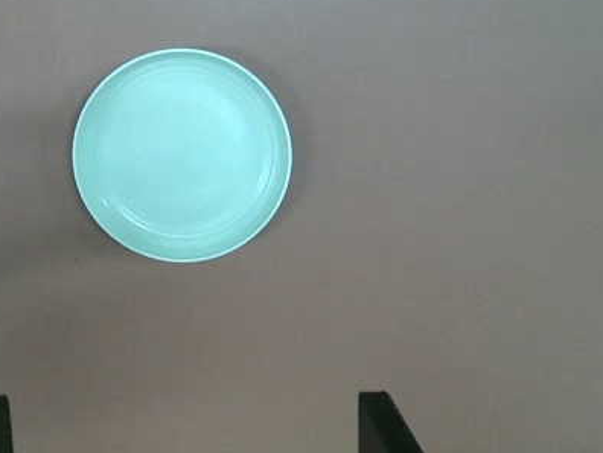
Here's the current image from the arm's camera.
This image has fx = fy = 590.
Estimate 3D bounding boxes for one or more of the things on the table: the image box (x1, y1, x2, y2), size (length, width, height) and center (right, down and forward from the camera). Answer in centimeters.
turquoise plate: [73, 49, 292, 262], [19.2, 19.1, 1.9], [-10.9, -6.3, 53.2] cm

